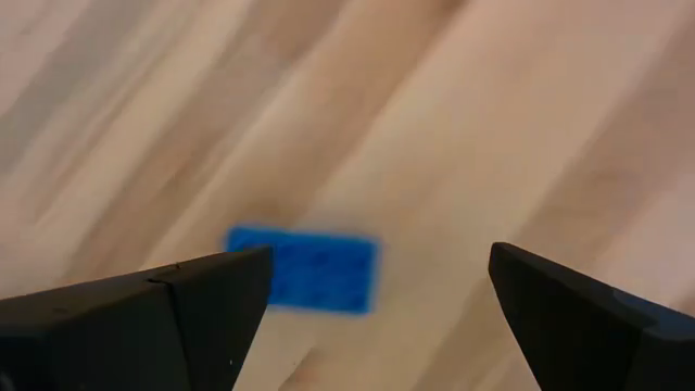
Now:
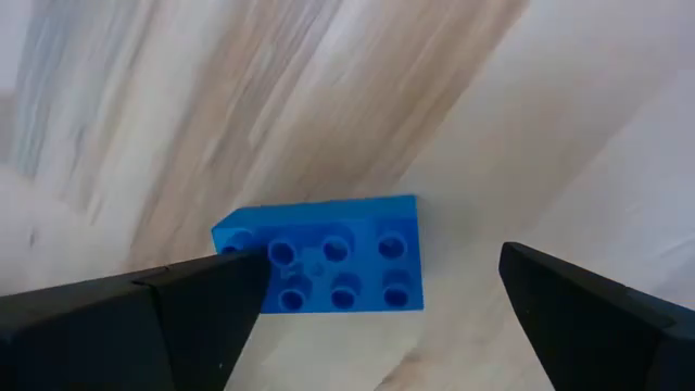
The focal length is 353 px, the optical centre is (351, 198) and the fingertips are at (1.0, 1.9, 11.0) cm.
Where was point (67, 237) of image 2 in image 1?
[6, 249]
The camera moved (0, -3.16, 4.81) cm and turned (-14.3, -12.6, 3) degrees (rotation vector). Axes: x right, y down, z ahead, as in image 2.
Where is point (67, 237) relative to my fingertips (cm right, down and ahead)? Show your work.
Same point in image 1: (6, 249)
Lens distortion: small
Without the rotation = (6, 249) rotated by (14.3, 12.6, -3) degrees = (135, 172)
Shift in x = 135 − 67 = 68 px
Pixels from centre = 135 − 351 = -216 px
Depth = (focal length × move right − pixels from centre × move ahead) ÷ shift = (353 × 0 − (-216) × 4.81) ÷ 68 = (0 − (-1038.96)) ÷ 68 = 1038.96 ÷ 68 = 15.3 cm
Right of the camera ≈ -12.5 cm
Down from the camera ≈ 1.7 cm
Offset = (right, down, depth) − fingertips = (-12.5, 1.7, 15.3) − (1.0, 1.9, 11.0) = (-13.5, -0.2, 4.3) cm
Would the fingertips close on that exact spot? no
